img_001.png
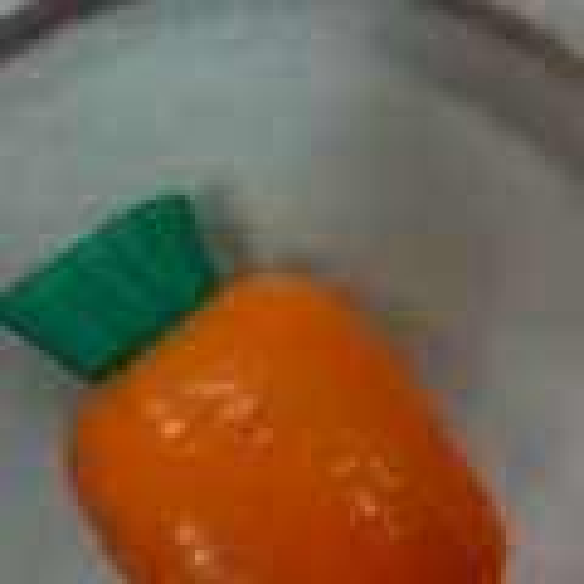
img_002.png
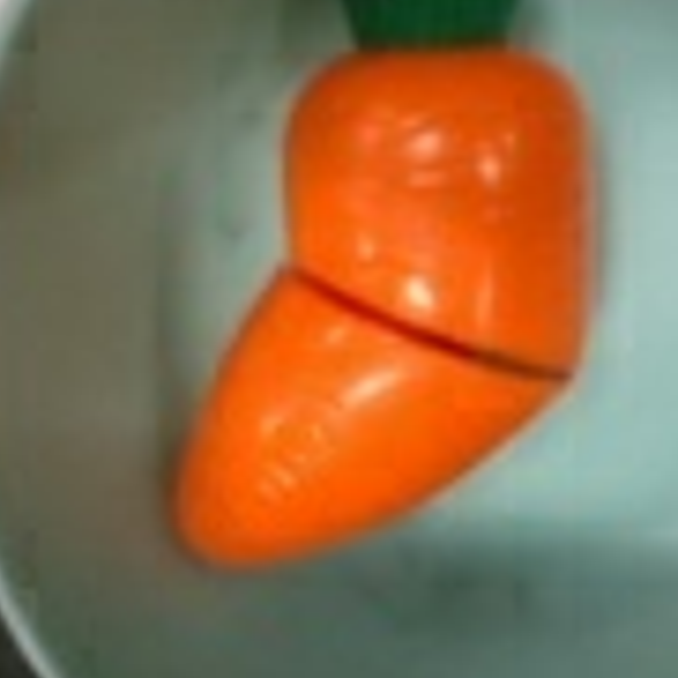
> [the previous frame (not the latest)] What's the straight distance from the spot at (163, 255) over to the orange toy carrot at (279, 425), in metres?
0.019 metres
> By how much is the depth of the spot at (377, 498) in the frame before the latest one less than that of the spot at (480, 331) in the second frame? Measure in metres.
0.053 metres
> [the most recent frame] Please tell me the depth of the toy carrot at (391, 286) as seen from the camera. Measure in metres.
0.118 metres
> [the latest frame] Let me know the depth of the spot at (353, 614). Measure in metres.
0.152 metres
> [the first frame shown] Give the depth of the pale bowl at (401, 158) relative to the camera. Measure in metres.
0.083 metres
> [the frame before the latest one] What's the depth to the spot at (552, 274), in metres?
0.087 metres
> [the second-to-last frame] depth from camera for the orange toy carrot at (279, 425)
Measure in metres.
0.064 metres
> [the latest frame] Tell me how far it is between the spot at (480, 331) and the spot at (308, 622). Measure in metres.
0.053 metres
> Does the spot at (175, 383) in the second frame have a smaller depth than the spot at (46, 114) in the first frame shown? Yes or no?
no
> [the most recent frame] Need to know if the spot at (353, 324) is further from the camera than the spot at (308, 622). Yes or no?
no
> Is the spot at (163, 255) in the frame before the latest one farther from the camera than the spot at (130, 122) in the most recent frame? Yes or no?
no
